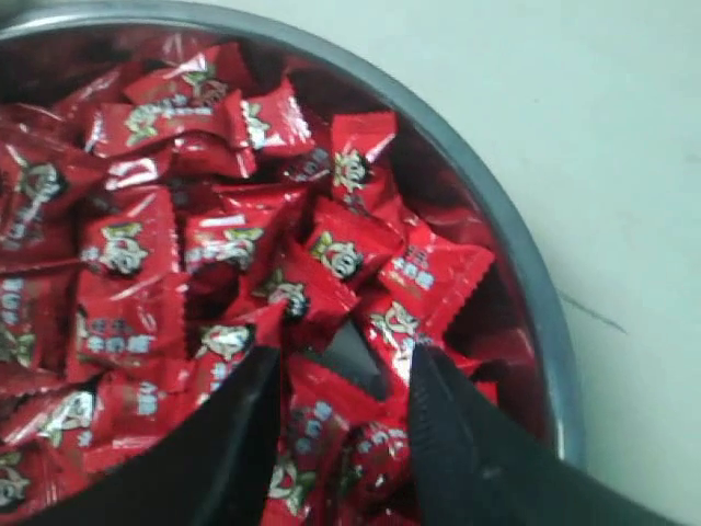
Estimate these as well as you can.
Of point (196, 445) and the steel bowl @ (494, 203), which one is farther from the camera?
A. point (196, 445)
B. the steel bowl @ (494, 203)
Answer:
B.
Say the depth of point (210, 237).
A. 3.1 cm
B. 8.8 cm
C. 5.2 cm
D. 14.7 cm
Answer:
D.
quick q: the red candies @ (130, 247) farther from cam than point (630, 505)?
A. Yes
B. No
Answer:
A.
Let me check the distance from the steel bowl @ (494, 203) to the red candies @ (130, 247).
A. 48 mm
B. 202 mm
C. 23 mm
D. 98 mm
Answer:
D.
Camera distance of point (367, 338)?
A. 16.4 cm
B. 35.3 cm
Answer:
A.
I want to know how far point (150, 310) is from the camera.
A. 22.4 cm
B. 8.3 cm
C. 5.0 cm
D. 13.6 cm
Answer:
D.
